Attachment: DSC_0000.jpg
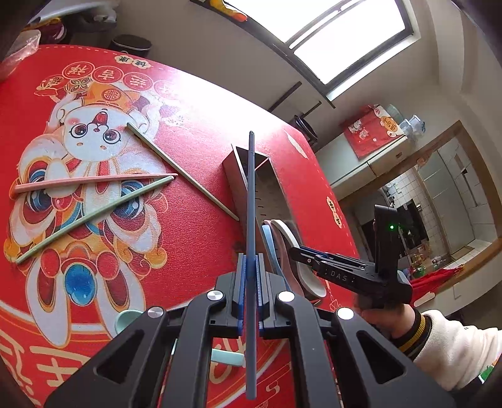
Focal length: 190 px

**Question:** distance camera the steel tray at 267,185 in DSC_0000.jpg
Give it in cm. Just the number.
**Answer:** 36.3

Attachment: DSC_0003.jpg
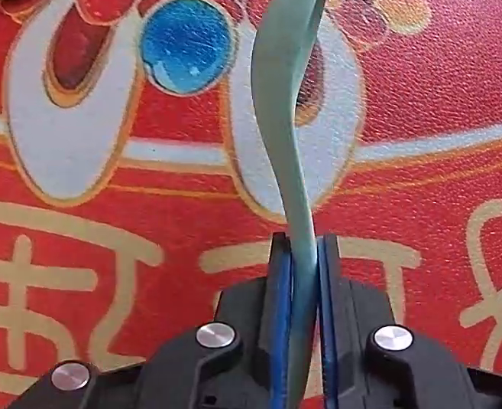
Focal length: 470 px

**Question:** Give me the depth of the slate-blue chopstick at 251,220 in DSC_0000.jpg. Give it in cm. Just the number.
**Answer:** 13.8

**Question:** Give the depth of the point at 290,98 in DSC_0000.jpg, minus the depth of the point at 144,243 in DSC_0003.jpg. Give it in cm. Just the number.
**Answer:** 125.8

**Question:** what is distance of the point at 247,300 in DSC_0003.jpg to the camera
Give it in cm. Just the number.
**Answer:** 9.5

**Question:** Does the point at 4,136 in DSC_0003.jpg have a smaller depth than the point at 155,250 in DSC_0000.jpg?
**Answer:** Yep.

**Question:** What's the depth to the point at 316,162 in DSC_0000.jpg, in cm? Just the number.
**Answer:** 71.5

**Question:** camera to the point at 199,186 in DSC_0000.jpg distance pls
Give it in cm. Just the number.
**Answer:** 26.5

